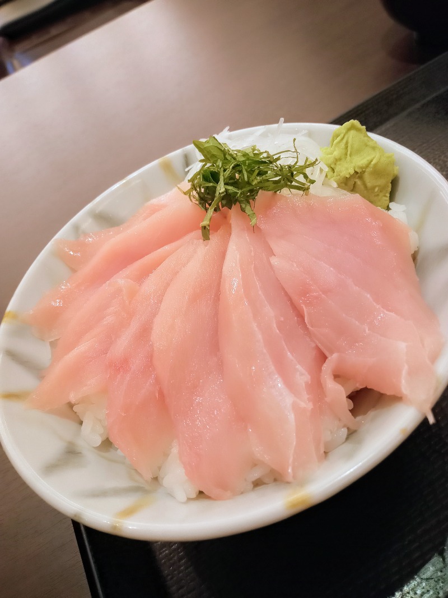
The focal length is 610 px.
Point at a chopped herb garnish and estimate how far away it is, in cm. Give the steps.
Position in the image: (242, 178)
Endpoints: (183, 192), (317, 162)
Apparent size = sqrt((317 - 183)**2 + (192 - 162)**2) = 137 px
Real size ~ 5.1 cm
Distance from the camera = focal length * real size / apparent size = 610 * 5.1 / 137 = 22.7 cm
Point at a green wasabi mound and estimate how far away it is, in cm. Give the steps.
Position in the image: (359, 164)
Endpoints: (334, 130), (388, 205)
Apparent size = sqrt((388 - 334)**2 + (205 - 130)**2) = 92 px
Real size ~ 3.6 cm
Distance from the camera = focal length * real size / apparent size = 610 * 3.6 / 92 = 23.9 cm
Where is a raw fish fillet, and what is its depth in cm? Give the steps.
Position in the image: (201, 375)
Endpoints: (199, 246), (213, 497)
Apparent size = sqrt((213 - 199)**2 + (497 - 246)**2) = 251 px
Real size ~ 8.2 cm
Distance from the camera = focal length * real size / apparent size = 610 * 8.2 / 251 = 19.9 cm
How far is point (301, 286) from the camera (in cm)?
20.2
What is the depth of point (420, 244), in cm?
22.2
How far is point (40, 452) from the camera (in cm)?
20.3
